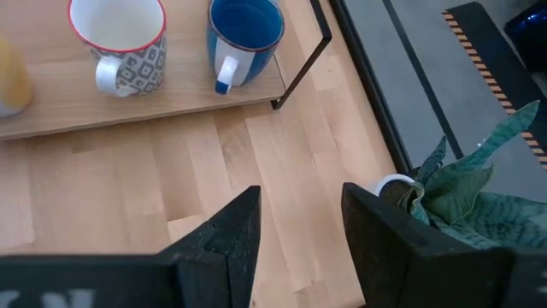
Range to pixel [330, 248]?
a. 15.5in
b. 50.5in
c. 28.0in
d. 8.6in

a.

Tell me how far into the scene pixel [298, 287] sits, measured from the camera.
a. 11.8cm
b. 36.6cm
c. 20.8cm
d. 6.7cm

b.

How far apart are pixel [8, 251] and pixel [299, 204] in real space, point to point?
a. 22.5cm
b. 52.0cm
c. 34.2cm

c.

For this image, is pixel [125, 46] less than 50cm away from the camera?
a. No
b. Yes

b.

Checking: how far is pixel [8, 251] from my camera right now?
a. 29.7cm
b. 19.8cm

a.

